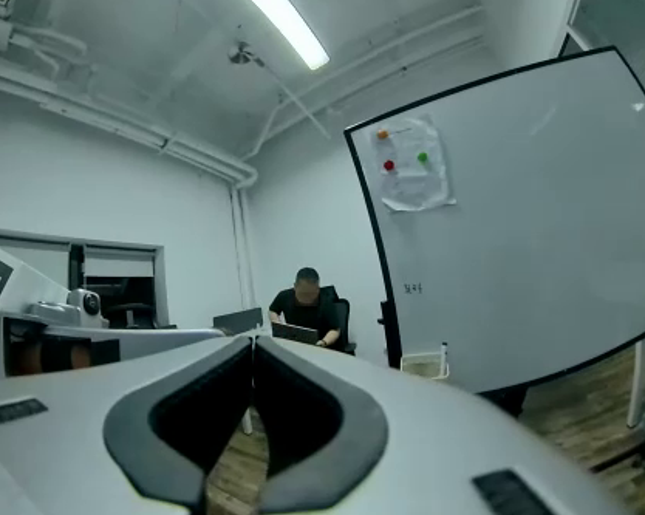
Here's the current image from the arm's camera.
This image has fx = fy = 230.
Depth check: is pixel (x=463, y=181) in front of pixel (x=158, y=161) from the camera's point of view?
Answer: yes
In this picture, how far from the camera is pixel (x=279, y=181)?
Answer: In camera coordinates, pixel (x=279, y=181) has a depth of 10.2 feet.
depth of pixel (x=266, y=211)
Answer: The z-distance from the camera to pixel (x=266, y=211) is 10.4 feet.
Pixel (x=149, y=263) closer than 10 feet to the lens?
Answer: yes
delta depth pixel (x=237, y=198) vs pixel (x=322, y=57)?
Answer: Along the optical axis, pixel (x=237, y=198) is offset behind pixel (x=322, y=57) by 5.4 feet.
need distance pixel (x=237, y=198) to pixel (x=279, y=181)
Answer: Pixel (x=279, y=181) lies at a distance from pixel (x=237, y=198) of about 2.2 feet.
